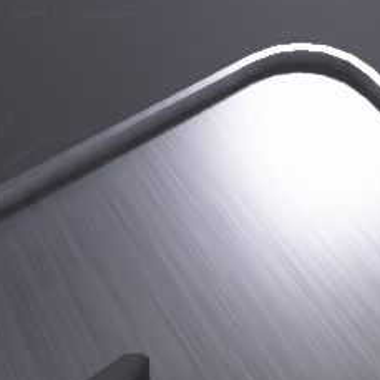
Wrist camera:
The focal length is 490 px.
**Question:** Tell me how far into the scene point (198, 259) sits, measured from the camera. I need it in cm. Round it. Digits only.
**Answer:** 20

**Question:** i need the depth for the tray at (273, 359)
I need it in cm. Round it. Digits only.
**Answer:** 18

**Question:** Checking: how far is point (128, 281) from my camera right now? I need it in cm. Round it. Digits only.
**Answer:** 21

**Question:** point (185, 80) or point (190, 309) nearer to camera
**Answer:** point (190, 309)

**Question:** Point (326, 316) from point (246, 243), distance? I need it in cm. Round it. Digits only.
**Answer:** 4

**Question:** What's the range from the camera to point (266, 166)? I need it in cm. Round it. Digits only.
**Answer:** 22

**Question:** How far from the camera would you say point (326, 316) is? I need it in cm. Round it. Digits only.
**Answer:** 18

